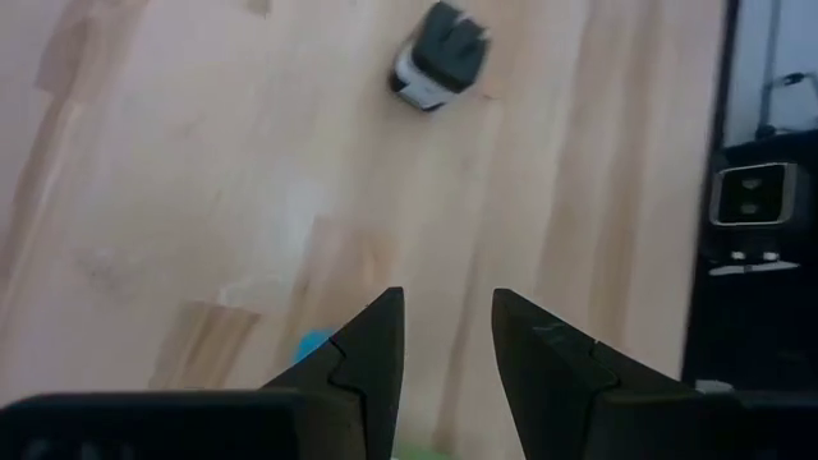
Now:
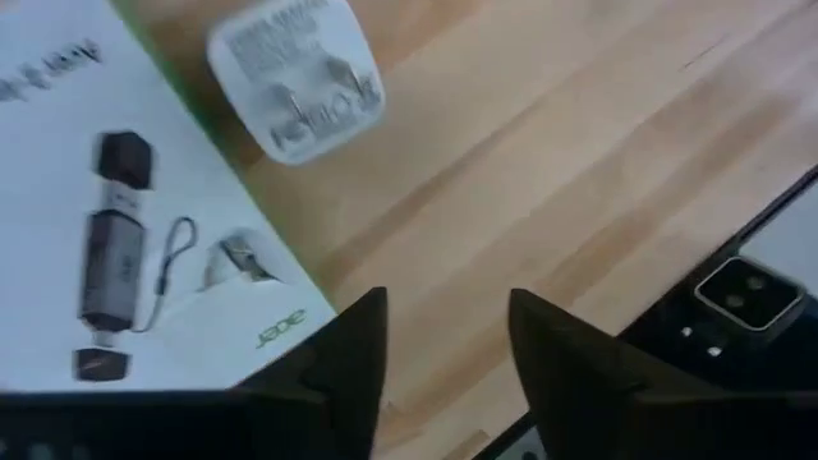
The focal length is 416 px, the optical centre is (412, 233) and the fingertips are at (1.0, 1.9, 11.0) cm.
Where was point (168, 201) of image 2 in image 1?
out of view
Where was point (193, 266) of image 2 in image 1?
out of view
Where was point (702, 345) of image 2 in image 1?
[757, 256]
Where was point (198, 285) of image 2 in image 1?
out of view
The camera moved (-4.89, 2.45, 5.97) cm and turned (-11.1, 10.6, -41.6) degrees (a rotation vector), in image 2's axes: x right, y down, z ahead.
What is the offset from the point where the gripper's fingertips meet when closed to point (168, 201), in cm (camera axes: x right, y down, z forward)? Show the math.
Same point in image 1: out of view, so can't triangulate
Depth ≈ 10.8 cm
Right of the camera = (x - centre x) * depth / focal length = (168 - 412) * 10.8 / 416 = -6.3 cm
Down from the camera = (y - centre y) * depth / focal length = (201 - 233) * 10.8 / 416 = -0.8 cm
From the fingertips = (right, down, depth) - fingertips = (-6.3, -0.8, 10.8) - (1.0, 1.9, 11.0) = (-7.3, -2.7, -0.2) cm
Is that point where the fingertips would close? no
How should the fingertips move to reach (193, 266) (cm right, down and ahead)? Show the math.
Same point in image 1: out of view, so can't triangulate
Depth ≈ 11.9 cm
Right of the camera = (x - centre x) * depth / focal length = (193 - 412) * 11.9 / 416 = -6.3 cm
Down from the camera = (y - centre y) * depth / focal length = (266 - 233) * 11.9 / 416 = 0.9 cm
From the fingertips = (right, down, depth) - fingertips = (-6.3, 0.9, 11.9) - (1.0, 1.9, 11.0) = (-7.3, -1.0, 0.9) cm
Is that point where the fingertips would close? no
